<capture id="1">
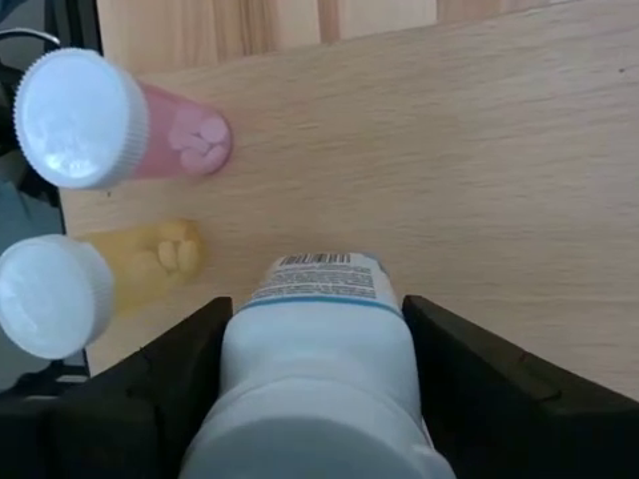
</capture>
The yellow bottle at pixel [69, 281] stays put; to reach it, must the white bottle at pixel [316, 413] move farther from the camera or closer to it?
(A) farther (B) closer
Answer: A
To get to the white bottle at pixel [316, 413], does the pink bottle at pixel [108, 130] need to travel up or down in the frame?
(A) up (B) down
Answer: B
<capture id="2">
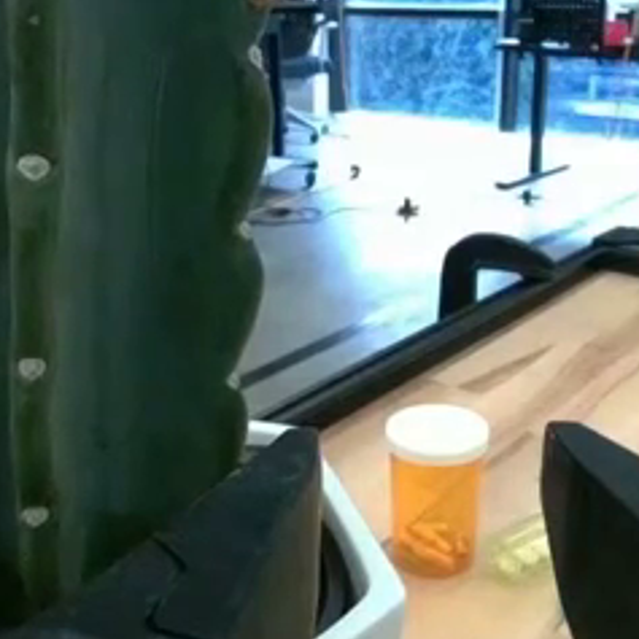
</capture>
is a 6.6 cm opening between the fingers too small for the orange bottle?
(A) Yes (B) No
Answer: B
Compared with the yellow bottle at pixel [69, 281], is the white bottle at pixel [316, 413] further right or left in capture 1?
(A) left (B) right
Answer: B
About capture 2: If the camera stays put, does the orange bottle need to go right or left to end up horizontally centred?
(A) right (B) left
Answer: B
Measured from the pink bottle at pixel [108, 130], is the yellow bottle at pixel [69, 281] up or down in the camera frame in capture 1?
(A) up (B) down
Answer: B
